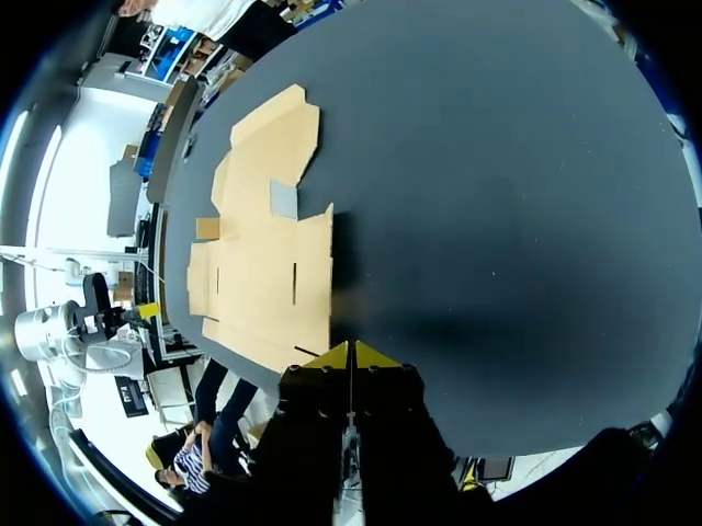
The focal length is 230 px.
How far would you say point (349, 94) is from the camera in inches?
8.65

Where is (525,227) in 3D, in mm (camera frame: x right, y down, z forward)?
(125, -26, 132)

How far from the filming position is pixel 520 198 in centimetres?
13.4

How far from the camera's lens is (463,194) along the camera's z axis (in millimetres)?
158

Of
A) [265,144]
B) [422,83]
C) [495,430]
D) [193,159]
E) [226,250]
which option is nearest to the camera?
[495,430]

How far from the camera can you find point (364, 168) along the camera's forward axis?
205 millimetres

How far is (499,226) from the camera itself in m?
0.143

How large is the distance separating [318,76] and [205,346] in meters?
0.523

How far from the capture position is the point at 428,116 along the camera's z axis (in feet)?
0.565

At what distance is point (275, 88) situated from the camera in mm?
306

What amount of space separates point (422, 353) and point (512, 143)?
18.7 cm

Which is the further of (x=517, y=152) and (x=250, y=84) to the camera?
(x=250, y=84)

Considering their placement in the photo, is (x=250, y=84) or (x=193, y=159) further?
(x=193, y=159)

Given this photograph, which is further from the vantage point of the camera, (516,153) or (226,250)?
(226,250)

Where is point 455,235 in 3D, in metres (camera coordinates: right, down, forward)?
(0.076, -0.021, 0.161)

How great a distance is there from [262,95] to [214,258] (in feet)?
1.035

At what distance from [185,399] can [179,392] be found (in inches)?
6.79

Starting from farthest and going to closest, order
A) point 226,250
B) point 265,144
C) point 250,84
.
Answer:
point 250,84, point 226,250, point 265,144

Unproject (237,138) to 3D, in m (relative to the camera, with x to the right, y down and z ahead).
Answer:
(-0.219, -0.236, 0.350)

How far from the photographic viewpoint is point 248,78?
1.264 feet

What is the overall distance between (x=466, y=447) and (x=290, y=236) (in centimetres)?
28.3

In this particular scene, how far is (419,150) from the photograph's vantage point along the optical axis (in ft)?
0.580

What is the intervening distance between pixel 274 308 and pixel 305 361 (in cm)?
7.3
